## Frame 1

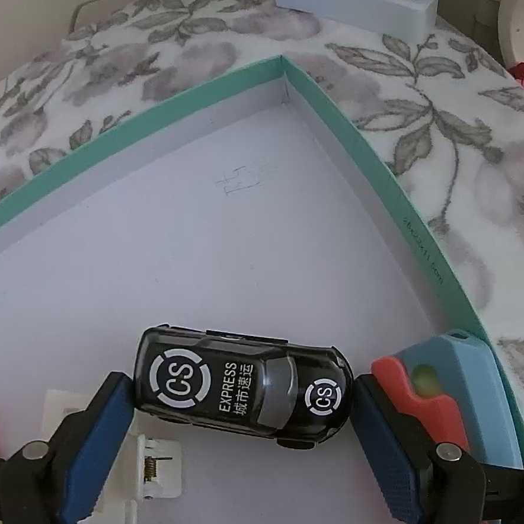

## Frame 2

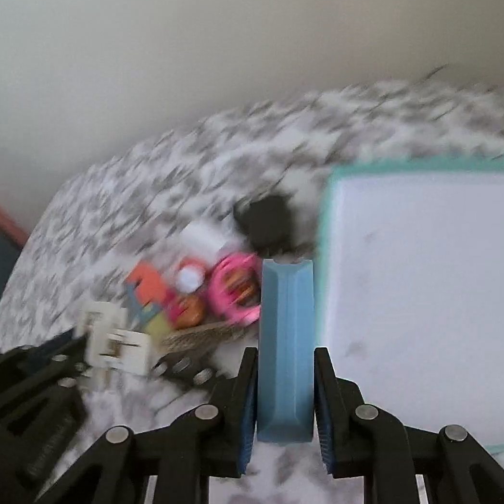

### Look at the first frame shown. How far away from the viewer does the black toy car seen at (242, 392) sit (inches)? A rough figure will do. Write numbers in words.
four inches

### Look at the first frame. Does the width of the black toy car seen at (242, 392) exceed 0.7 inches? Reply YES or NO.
YES

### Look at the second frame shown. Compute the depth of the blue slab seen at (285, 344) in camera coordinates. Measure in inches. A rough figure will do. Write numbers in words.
four inches

